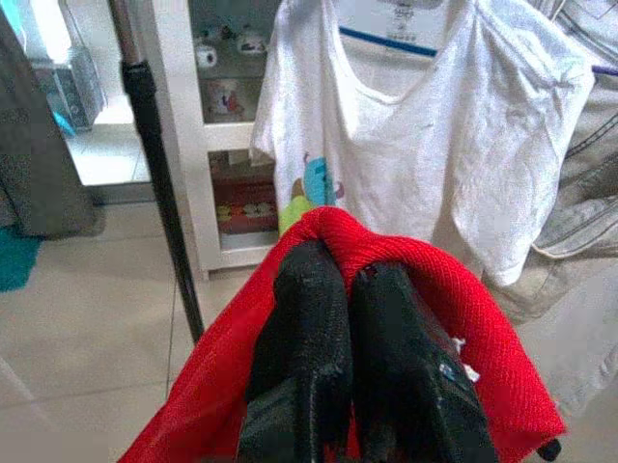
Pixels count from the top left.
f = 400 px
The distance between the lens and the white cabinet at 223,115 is 929 mm.
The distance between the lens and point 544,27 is 327 mm.
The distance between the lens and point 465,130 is 394 mm.
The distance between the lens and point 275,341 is 66 mm.
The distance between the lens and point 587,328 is 702 mm.
